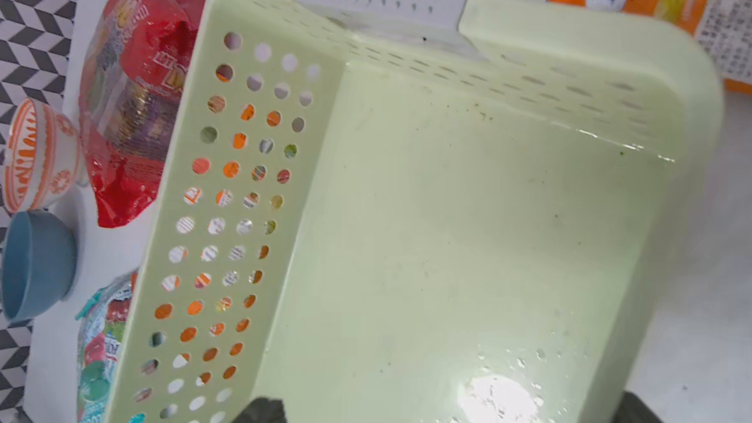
What distance lies between the red candy bag located at 138,59 and the tips of the gripper?
a) 31.3 centimeters
b) 19.2 centimeters
a)
What distance lies between the pale green basket located at 418,269 and the tips of the gripper?
a) 11.9 centimeters
b) 21.3 centimeters
a)
